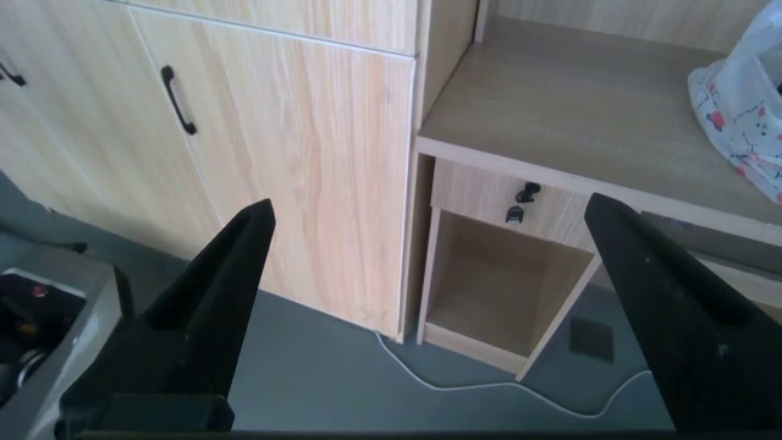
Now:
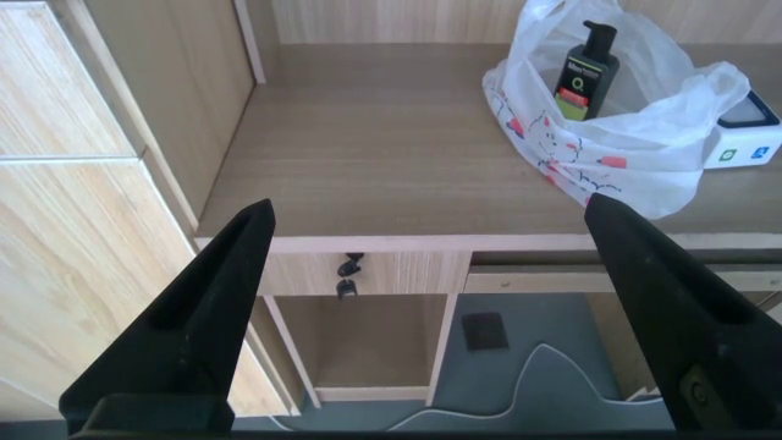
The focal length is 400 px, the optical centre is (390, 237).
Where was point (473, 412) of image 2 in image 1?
[560, 403]
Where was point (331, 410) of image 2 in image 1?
[428, 351]
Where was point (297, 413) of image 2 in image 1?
[400, 341]
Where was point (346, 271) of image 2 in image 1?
[522, 199]
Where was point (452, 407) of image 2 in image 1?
[539, 390]
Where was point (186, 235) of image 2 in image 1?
[411, 132]
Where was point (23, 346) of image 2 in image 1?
[247, 199]
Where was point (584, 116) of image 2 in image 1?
out of view
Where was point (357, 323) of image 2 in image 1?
[476, 283]
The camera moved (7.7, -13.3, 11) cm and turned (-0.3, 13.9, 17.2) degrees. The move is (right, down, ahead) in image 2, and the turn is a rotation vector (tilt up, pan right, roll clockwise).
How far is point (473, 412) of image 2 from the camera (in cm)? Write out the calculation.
Same point in image 1: (560, 403)
Lens distortion: small
Corrected for the turn = (560, 403) rotated by (0.3, -13.9, -17.2) degrees = (492, 348)
Disparity in y = 348 - 412 = -64 px
Pixels from centre = 348 - 237 = 111 px
Depth = (focal length * move down - pixels from centre * move ahead) / disparity = (400 * (-13.3) - 111 * 11) / (-64) = (-5320 - 1221) / (-64) = -6541 / (-64) = 102.2 cm
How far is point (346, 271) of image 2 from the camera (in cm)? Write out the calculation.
Same point in image 1: (522, 199)
Lens distortion: small
Corrected for the turn = (522, 199) rotated by (0.3, -13.9, -17.2) degrees = (406, 177)
Disparity in y = 177 - 271 = -94 px
Pixels from centre = 177 - 237 = -60 px
Depth = (focal length * move down - pixels from centre * move ahead) / disparity = (400 * (-13.3) - (-60) * 11) / (-94) = (-5320 - (-660)) / (-94) = -4660 / (-94) = 49.6 cm
